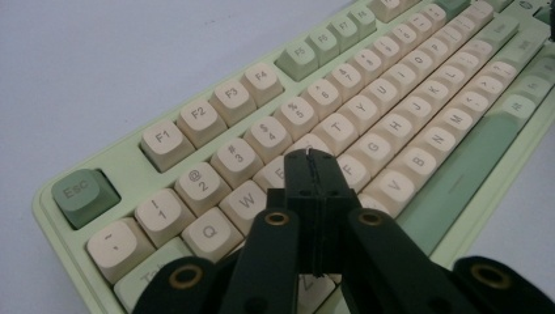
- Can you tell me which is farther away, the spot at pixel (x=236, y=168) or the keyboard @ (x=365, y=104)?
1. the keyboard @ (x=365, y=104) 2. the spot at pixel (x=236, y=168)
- 1.
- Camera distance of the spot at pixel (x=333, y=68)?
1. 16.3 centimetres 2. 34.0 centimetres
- 1.
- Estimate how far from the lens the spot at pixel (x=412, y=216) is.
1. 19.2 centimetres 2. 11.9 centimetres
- 2.
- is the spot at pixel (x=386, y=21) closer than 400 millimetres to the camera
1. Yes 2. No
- 1.
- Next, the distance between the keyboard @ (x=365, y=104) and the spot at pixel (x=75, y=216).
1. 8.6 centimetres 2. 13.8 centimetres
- 2.
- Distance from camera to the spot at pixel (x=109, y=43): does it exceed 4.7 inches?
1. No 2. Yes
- 2.
